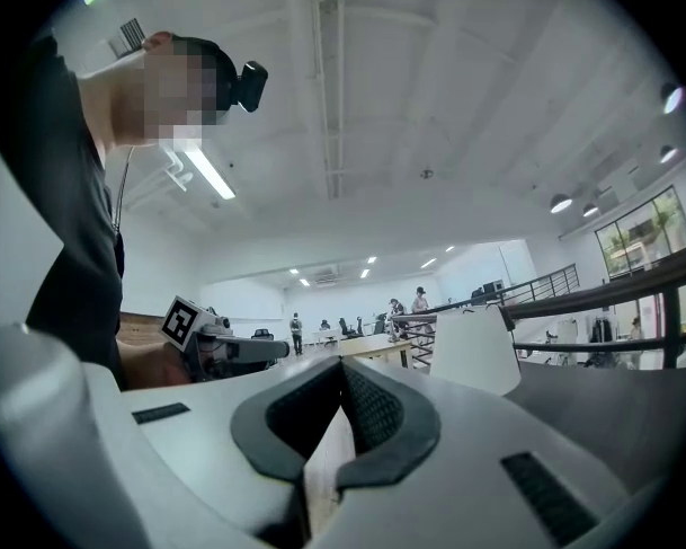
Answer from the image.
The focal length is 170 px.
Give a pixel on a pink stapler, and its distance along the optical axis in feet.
Not in view
